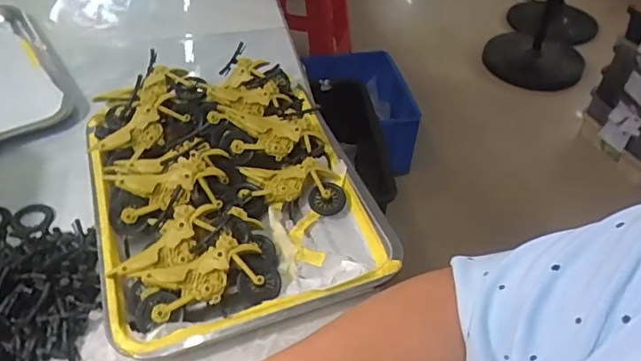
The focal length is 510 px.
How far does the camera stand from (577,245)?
309 mm

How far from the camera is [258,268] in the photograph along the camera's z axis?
456mm

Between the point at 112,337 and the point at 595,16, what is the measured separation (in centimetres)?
256.1

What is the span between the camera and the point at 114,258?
1.525 ft

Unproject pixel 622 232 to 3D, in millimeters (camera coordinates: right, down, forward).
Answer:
(169, 29, 282)

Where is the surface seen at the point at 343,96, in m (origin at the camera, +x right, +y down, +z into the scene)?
(0.059, -0.215, 1.317)

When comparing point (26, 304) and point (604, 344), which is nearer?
point (604, 344)

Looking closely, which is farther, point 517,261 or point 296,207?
point 296,207

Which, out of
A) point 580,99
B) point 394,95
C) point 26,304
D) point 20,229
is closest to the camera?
point 26,304

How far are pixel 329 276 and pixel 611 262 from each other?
24.3cm

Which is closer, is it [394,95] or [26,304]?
[26,304]

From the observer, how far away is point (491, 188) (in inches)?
82.58

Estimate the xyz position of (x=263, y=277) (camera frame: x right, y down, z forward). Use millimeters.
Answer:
(-49, 84, 442)

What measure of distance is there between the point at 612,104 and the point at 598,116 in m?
0.095

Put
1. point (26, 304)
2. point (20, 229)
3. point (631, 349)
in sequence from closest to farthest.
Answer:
point (631, 349) < point (26, 304) < point (20, 229)

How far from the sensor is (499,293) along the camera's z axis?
0.347 m

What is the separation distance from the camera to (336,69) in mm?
1767

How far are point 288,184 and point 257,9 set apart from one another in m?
0.448

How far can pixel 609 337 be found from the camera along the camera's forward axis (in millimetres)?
257

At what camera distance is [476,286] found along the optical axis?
14.55 inches

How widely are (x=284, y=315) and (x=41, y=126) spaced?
40.0 cm

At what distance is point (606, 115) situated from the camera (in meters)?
1.781

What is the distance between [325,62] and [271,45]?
98.4cm
